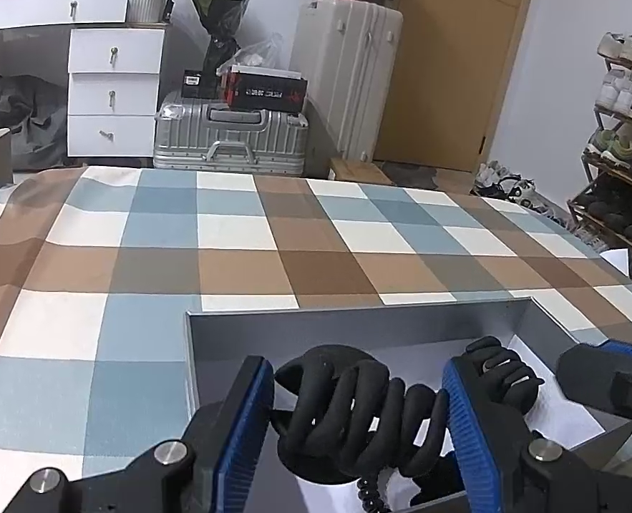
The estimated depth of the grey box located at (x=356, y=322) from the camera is 19 cm.
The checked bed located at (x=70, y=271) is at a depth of 28 cm.
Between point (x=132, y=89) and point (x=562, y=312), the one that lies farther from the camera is point (x=132, y=89).
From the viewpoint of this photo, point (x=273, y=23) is 172 cm away.
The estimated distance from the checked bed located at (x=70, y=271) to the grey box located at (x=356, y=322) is 21 cm.
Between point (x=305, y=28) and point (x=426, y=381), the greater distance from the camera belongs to point (x=305, y=28).
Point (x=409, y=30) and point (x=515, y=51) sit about 67 cm from each other.
